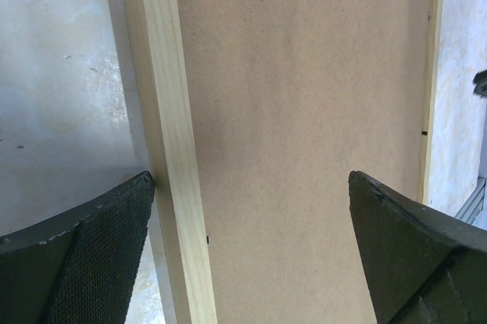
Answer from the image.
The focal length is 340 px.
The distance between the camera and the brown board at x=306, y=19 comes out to 210 millimetres.
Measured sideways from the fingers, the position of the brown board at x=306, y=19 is 34 millimetres right.
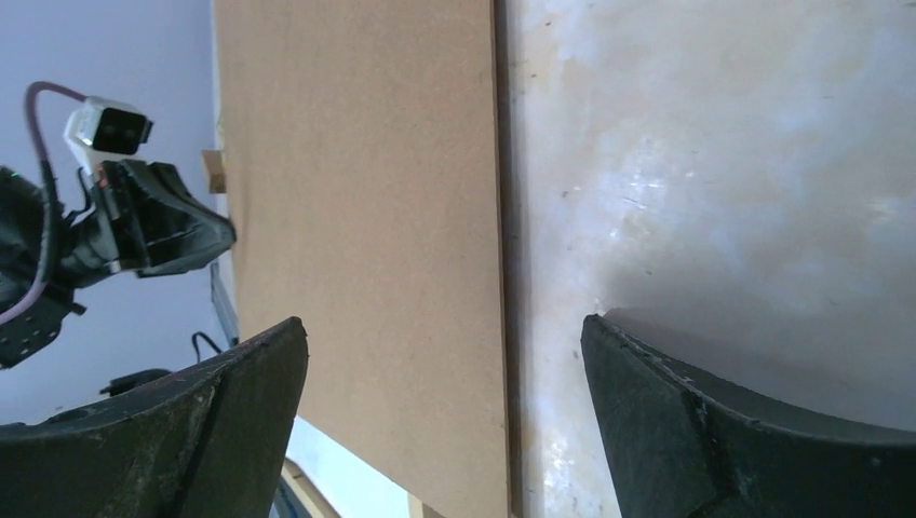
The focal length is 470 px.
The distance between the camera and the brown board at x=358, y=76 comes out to 230 millimetres.
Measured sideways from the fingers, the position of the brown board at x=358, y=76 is 45 millimetres left.
